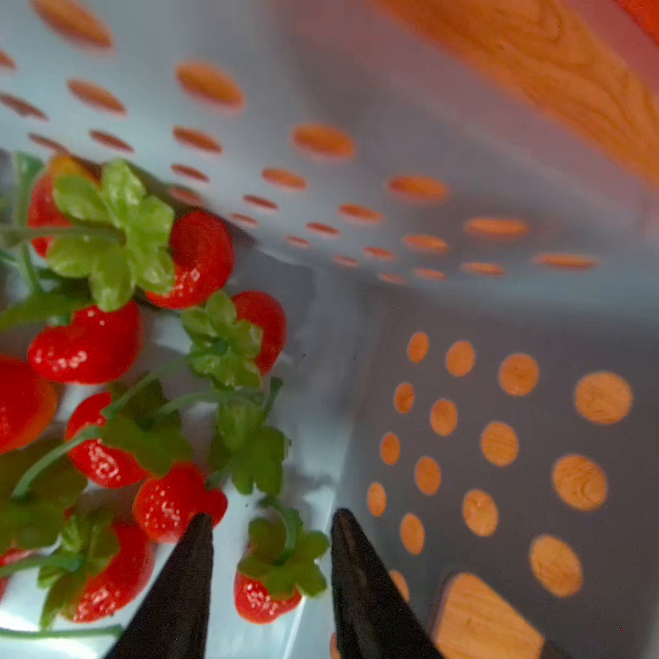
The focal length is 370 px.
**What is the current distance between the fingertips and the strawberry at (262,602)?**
approximately 3.0 centimeters

